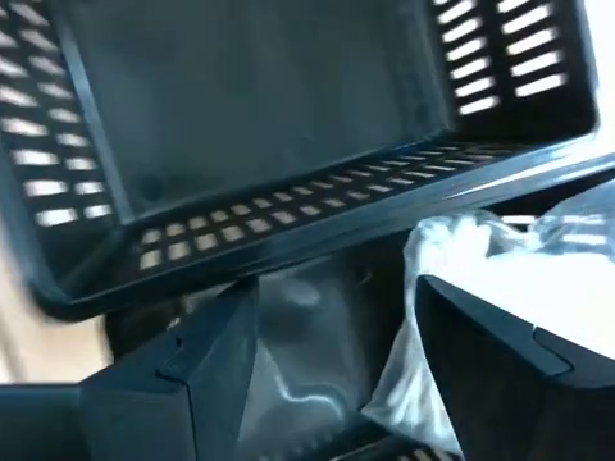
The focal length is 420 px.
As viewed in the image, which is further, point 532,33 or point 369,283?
point 369,283

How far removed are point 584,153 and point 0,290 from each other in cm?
18.9

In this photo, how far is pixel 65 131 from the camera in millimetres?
120

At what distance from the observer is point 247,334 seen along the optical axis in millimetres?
95

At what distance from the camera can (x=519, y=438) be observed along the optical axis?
0.07 metres

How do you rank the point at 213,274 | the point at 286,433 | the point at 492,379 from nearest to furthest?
1. the point at 492,379
2. the point at 213,274
3. the point at 286,433

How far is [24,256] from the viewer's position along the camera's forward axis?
0.09 meters

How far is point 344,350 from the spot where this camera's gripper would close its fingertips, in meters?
0.06

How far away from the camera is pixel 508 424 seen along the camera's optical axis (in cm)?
6.8

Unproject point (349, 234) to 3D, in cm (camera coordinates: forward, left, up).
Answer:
(10.9, -1.1, -0.1)

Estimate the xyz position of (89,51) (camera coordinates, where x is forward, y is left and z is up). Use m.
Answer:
(0.132, 0.070, 0.057)

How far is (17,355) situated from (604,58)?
0.907 feet

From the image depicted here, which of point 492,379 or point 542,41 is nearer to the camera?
point 492,379

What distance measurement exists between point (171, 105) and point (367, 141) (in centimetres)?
7.4

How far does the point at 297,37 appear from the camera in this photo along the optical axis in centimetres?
15.3

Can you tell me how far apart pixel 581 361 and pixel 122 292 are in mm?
90

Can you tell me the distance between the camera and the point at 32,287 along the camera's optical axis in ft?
0.29

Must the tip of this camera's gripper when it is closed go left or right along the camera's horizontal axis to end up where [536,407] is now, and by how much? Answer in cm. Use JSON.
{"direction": "right", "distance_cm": 2.3}

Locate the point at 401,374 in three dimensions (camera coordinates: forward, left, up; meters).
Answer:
(0.161, -0.037, -0.056)

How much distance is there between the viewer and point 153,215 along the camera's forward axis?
0.14 metres

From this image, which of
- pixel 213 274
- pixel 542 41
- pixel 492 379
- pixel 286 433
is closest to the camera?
pixel 492 379

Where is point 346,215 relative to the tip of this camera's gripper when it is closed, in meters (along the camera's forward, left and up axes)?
(0.000, 0.000, 0.023)

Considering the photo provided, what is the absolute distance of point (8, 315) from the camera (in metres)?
0.13

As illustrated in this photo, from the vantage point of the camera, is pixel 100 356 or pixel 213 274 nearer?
pixel 213 274

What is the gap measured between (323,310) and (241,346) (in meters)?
0.07

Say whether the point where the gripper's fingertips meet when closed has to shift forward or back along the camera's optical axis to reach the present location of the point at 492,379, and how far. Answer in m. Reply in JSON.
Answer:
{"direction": "back", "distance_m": 0.037}

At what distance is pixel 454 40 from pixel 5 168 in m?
0.15
